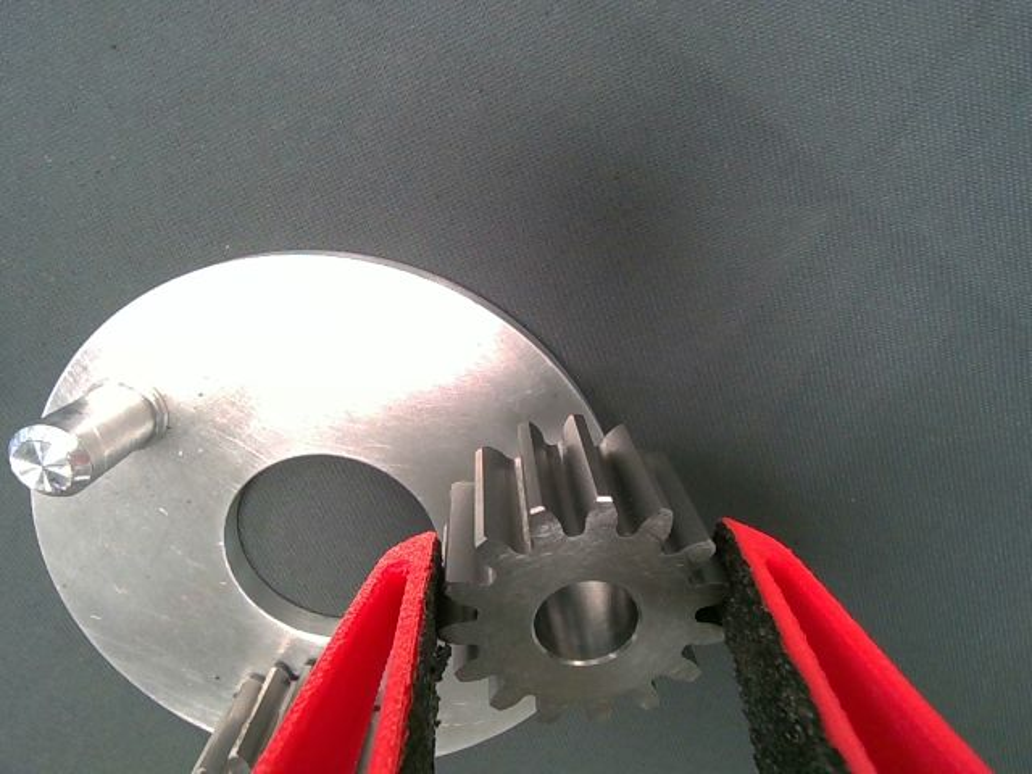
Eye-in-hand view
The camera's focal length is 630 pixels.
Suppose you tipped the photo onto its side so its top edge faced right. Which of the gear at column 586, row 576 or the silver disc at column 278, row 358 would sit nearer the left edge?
the gear
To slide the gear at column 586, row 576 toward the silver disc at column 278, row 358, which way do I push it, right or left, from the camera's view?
left
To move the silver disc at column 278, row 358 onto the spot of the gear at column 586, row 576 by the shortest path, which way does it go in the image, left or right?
right
